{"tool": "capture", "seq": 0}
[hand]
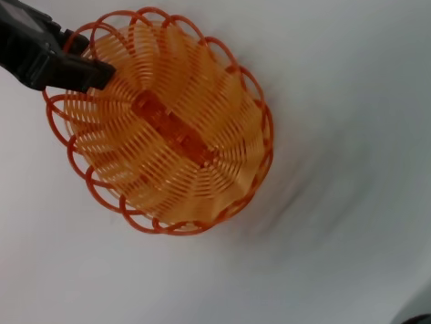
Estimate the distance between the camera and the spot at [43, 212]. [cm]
38.6 cm.
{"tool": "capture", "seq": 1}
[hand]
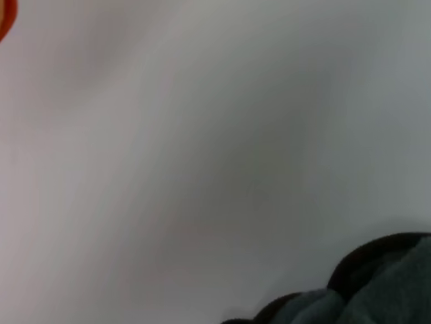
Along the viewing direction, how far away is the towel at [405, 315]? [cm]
21.4 cm.
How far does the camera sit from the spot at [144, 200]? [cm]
27.2 cm.
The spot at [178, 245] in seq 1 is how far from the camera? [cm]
27.0 cm.
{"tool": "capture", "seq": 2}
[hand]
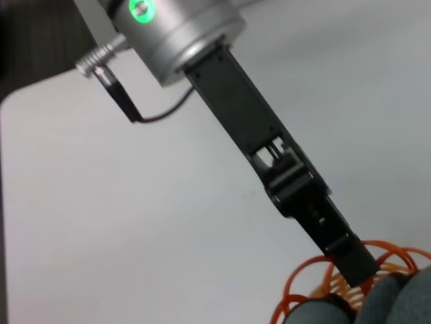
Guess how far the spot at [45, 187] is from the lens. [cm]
53.3 cm.
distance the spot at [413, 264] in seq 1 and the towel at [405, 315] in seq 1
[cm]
2.1 cm.
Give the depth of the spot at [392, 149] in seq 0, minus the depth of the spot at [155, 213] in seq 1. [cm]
6.8 cm.
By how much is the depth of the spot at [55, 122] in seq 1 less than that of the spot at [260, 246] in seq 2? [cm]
18.3 cm.
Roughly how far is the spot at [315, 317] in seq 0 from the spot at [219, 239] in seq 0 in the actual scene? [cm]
7.5 cm.
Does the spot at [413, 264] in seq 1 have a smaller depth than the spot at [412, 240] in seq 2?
Yes.
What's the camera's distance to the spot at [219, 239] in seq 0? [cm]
35.9 cm.
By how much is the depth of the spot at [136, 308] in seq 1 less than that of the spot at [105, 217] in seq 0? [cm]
10.7 cm.
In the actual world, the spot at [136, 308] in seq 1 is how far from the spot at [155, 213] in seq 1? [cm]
4.5 cm.
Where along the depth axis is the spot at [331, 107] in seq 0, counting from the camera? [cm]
34.7 cm.
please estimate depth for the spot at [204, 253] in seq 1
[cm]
26.9 cm.
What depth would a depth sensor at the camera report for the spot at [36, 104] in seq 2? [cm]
57.8 cm.
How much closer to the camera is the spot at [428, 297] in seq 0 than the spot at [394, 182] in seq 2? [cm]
13.0 cm.
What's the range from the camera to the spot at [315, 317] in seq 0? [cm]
34.5 cm.
